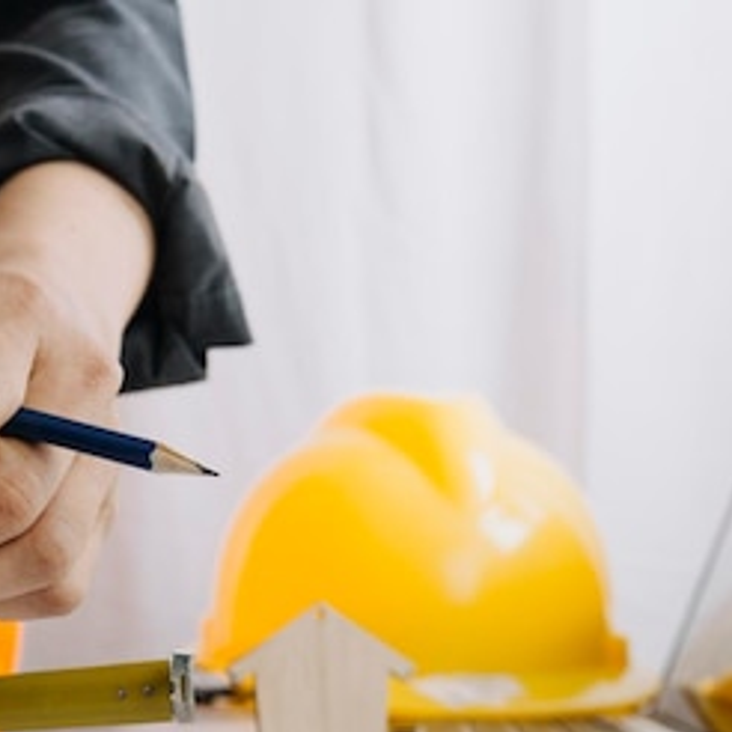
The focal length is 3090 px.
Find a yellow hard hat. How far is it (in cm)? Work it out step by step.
Pixel: (432, 560)
Endpoints: (248, 495), (647, 685)
Span in the image = sqrt((647 - 248)^2 + (685 - 495)^2) = 442 px
True span ≈ 21.5 cm
Depth = focal length * true span / span in the image = 3090 * 21.5 / 442 = 150.3 cm
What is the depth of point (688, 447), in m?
1.84
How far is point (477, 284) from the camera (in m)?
1.86
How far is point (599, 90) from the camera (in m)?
1.83
